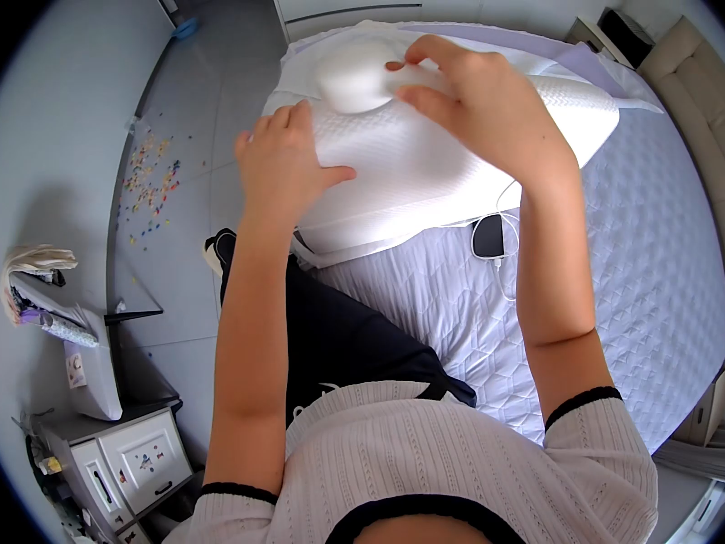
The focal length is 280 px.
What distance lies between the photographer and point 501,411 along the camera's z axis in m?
0.488

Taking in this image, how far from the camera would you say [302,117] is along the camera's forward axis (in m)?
0.243

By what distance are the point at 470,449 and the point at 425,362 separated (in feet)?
0.740

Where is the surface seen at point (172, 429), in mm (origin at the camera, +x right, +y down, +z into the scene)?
(-866, 695, 880)

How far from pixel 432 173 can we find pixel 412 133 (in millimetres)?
84

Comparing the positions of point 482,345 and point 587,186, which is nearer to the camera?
point 482,345

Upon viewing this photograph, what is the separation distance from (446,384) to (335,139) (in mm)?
374

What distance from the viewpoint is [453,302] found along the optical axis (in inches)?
20.90

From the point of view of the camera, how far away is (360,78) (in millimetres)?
187

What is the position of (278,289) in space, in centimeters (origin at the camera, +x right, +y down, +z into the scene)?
(-8.0, 1.6, 25.8)

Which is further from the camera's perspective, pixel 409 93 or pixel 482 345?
pixel 482 345

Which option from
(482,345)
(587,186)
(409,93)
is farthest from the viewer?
(587,186)

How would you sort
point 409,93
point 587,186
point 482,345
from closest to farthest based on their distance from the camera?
point 409,93 → point 482,345 → point 587,186

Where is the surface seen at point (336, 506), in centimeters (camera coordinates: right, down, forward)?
(-2.4, 18.7, 16.4)

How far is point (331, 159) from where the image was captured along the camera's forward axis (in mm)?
270

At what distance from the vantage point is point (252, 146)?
0.236 m

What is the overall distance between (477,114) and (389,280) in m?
0.426

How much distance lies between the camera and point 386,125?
249mm

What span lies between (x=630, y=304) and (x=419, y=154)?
759mm

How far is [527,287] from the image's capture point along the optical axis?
0.719 ft

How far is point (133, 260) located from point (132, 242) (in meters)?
0.108

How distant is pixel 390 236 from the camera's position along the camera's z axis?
0.550 m
